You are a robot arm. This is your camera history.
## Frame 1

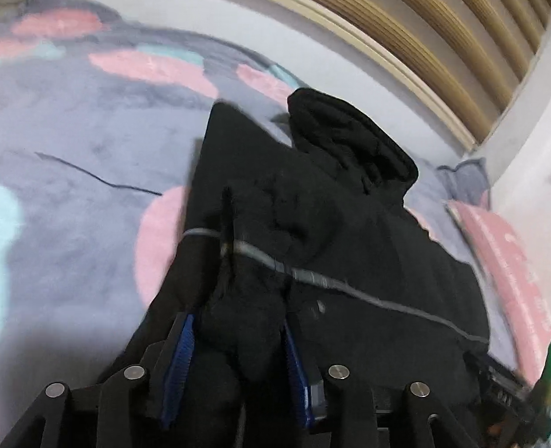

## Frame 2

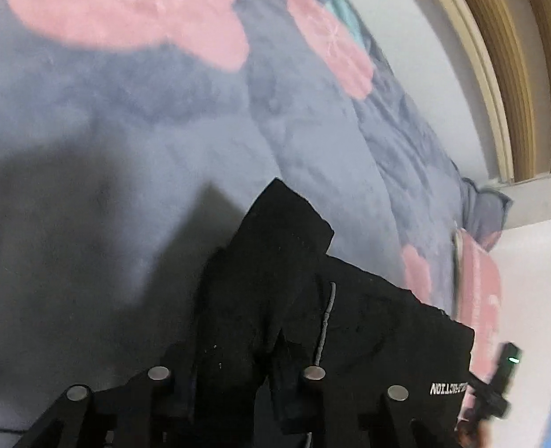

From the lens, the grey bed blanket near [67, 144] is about 10 cm away.
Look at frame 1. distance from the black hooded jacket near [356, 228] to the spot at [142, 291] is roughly 17 cm
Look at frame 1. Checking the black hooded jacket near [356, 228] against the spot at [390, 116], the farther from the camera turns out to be the spot at [390, 116].
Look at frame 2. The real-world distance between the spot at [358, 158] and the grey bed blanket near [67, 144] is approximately 31 cm.
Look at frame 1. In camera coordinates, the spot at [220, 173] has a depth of 19 cm.
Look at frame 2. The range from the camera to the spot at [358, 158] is 33 cm.
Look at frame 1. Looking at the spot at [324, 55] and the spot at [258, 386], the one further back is the spot at [324, 55].
